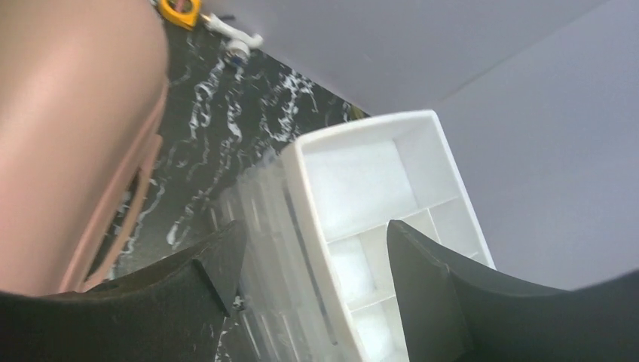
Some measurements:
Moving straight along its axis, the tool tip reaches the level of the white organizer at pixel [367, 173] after 16cm.
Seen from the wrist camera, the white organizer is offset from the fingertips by 6cm right.
